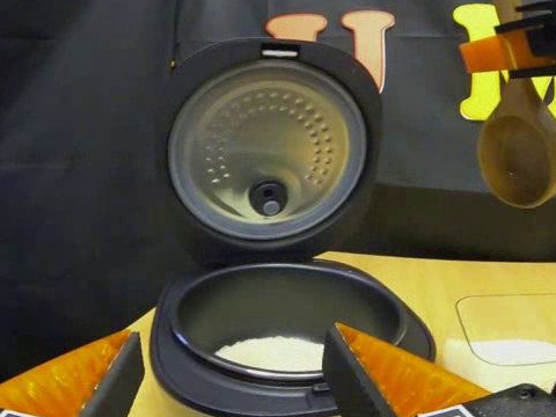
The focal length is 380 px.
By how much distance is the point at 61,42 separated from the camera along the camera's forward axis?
68.9 cm

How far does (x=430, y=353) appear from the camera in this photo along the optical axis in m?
0.23

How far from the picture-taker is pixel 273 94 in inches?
12.40

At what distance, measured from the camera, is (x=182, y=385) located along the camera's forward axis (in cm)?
19.7

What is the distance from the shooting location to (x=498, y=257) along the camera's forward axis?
28.44 inches

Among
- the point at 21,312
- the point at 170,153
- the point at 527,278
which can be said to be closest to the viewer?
the point at 170,153

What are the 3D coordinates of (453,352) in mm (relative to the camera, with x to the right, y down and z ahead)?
(237, 220, 419)

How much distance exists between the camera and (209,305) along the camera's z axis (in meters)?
0.32

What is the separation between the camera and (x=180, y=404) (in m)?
0.19

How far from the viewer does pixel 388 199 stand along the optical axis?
0.78m

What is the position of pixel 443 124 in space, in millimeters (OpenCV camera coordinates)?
(347, -189, 693)

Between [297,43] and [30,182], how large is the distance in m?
0.75

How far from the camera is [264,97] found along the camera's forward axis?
0.32m

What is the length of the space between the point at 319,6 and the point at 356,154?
0.64 metres

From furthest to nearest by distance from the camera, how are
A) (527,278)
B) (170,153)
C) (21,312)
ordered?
(21,312) → (527,278) → (170,153)

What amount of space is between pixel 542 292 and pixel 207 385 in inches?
25.11

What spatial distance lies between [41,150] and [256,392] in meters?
0.81

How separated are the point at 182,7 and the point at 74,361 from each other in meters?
1.06

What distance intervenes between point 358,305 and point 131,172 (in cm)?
74.8

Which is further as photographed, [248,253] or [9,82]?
[9,82]

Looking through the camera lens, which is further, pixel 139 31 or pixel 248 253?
pixel 139 31

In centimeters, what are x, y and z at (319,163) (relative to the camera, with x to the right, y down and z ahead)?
(4.1, -5.0, 36.1)

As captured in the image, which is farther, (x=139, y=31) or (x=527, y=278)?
(x=139, y=31)
